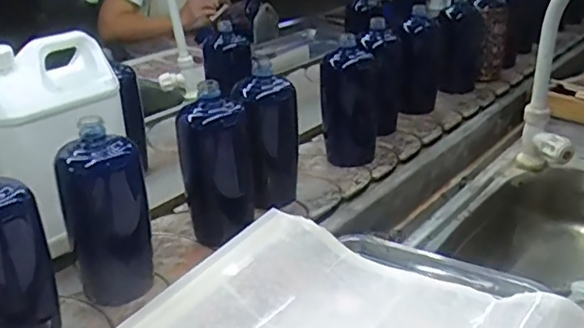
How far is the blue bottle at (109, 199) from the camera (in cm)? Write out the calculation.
Edges: (89, 115), (120, 305)
Actual size ≈ 19.9 cm
Size in the image = √((120 − 89)² + (305 − 115)²) = 193 px
Focal length ≈ 610 px
Depth = focal length × actual size ÷ size in the image = 610 × 19.9 ÷ 193 = 62.9 cm
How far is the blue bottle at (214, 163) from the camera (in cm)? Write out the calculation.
Edges: (205, 79), (224, 243)
Actual size ≈ 19.9 cm
Size in the image = √((224 − 205)² + (243 − 79)²) = 165 px
Depth = focal length × actual size ÷ size in the image = 610 × 19.9 ÷ 165 = 73.6 cm
